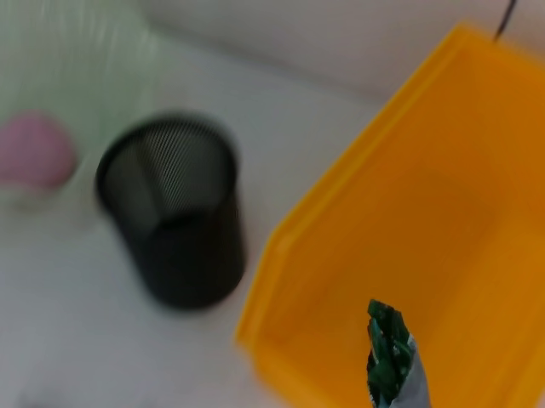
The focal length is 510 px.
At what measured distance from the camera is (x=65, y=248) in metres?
0.410

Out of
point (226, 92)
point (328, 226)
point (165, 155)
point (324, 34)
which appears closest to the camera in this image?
point (328, 226)

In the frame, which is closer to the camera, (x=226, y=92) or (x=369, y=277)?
(x=369, y=277)

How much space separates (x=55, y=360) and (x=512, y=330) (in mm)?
316

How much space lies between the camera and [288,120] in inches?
19.28

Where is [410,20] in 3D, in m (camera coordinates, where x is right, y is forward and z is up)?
(0.095, 0.372, 0.132)

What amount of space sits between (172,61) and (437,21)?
10.85 inches

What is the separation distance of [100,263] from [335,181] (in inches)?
8.32

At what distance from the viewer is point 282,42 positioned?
44.5 centimetres

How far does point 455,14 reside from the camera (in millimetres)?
353

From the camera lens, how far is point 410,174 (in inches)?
16.18

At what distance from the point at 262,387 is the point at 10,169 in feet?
0.815

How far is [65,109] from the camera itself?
0.482 meters

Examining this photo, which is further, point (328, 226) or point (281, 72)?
point (281, 72)

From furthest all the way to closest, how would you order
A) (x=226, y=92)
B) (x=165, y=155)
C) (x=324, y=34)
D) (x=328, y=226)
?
(x=226, y=92) > (x=324, y=34) > (x=165, y=155) > (x=328, y=226)

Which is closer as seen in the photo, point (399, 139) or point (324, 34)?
point (399, 139)

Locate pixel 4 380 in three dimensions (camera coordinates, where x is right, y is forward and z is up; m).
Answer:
(-0.185, 0.352, -0.119)

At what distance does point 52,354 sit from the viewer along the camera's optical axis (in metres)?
0.362

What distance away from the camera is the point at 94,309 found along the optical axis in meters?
0.380

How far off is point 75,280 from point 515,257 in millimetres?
334

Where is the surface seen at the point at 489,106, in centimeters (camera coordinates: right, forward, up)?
(14.5, 35.8, 6.8)

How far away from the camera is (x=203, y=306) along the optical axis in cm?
36.7

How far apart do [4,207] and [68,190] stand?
0.053 meters
